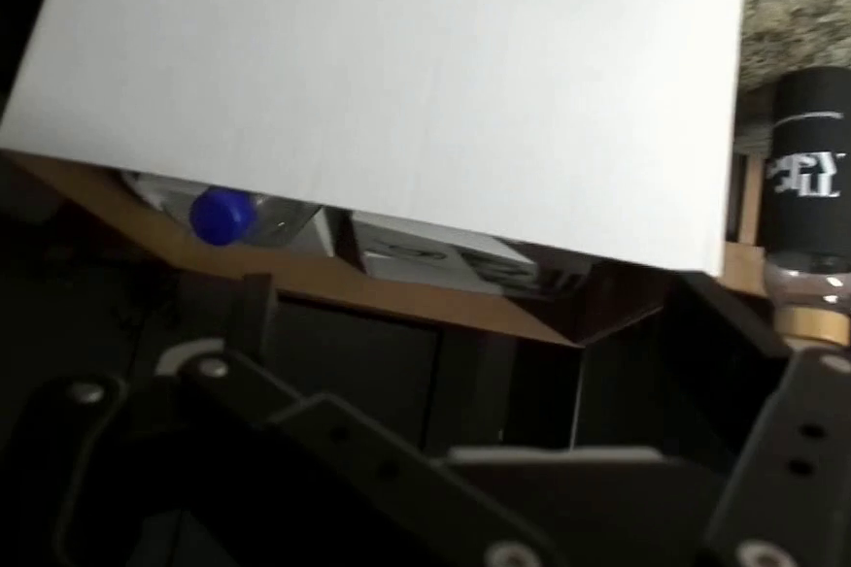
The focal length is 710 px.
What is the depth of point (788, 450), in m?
0.09
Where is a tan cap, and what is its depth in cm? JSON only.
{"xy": [809, 327], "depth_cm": 54.7}
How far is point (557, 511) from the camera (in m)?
0.09
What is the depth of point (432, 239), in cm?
51.6
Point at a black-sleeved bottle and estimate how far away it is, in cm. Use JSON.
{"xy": [818, 148], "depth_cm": 58.5}
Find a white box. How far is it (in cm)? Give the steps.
Position in the image: (425, 50)
Edges: (38, 21), (734, 77)
Apparent span = √((734 - 38)² + (77 - 21)²) = 698 px
Physical span ≈ 38.3 cm
Distance from the camera = focal length · physical span / apparent span = 710 · 38.3 / 698 = 39.0 cm
